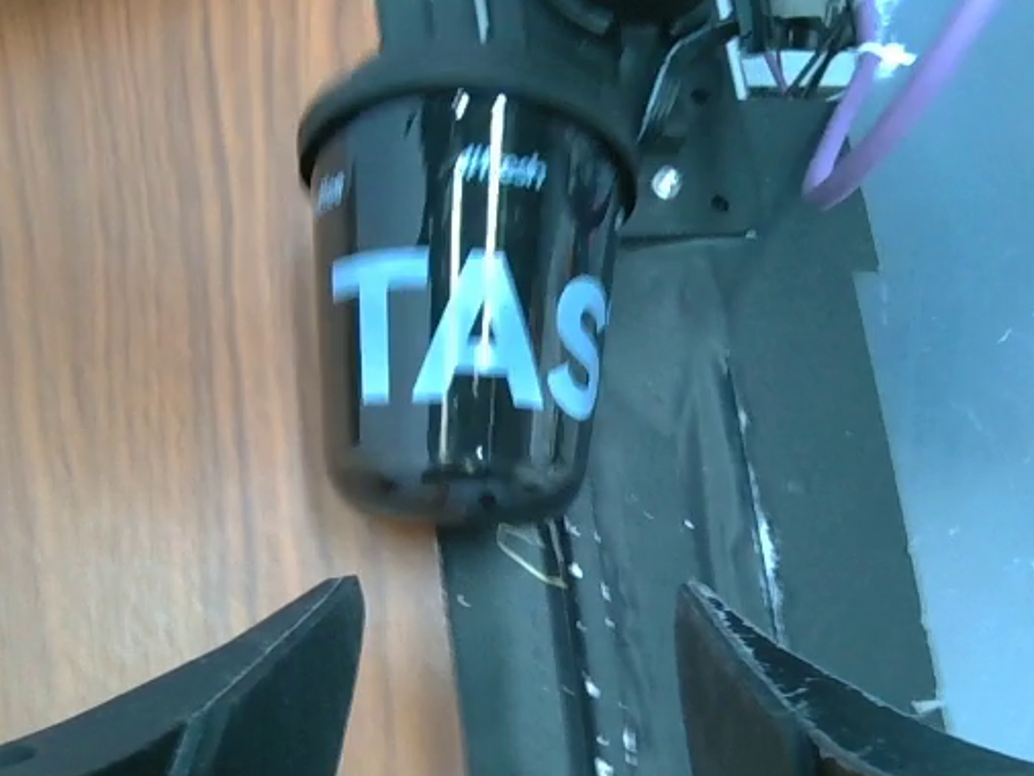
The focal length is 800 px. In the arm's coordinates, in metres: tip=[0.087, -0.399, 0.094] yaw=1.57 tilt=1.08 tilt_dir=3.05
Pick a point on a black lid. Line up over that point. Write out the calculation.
Black lid: pixel (595, 105)
Spot straight below the gripper: (478, 621)
Offset right in the picture ~ 0.018 m
Offset up in the picture ~ 0.114 m
Picture right, in the arm's axes = (cos(yaw), sin(yaw)) = (cos(1.57), sin(1.57)) = (0.001, 1.000)
Picture up, in the arm's axes = (-sin(yaw), cos(yaw)) = (-1.000, 0.001)
Move = offset right * picture right + offset up * picture up = 0.018 * (0.001, 1.000) + 0.114 * (-1.000, 0.001) = (-0.114, 0.018) m
Target = tip + move = (0.087, -0.399) + (-0.114, 0.018) = (-0.027, -0.381) m
Length of the move = sqrt((-0.114)**2 + 0.018**2) = 0.115 m
Lined up before the move (within 0.02 m)? 0.115 >= 0.02, so no
